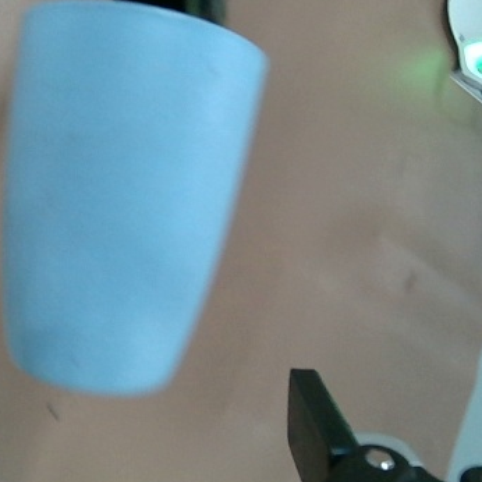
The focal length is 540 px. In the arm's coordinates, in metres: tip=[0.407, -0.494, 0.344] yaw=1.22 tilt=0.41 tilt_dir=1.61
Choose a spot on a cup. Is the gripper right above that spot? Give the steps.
Cup: pixel (124, 205)
Where the gripper would land: (114, 387)
Error right in the picture ≈ 0.001 m
Error up in the picture ≈ 0.060 m
Picture right, in the arm's axes = (cos(yaw), sin(yaw)) = (cos(1.22), sin(1.22)) = (0.344, 0.939)
Picture up, in the arm's axes = (-sin(yaw), cos(yaw)) = (-0.939, 0.344)
Move = error right × picture right + error up × picture up = 0.001 × (0.344, 0.939) + 0.060 × (-0.939, 0.344) = (-0.056, 0.022) m
Target = tip + move = (0.407, -0.494) + (-0.056, 0.022) = (0.351, -0.472) m
Distance to move = √((-0.056)² + 0.022²) = 0.060 m
Lined up (within 0.02 m)? 0.060 ≥ 0.02, so no
